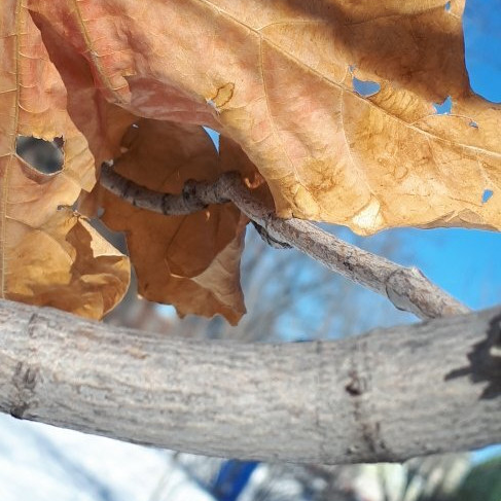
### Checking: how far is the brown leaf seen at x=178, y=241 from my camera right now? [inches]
I'd estimate 12.7 inches.

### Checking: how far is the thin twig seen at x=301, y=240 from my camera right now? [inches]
I'd estimate 10.3 inches.

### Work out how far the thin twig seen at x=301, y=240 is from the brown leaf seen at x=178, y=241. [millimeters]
Close to 66 millimeters.

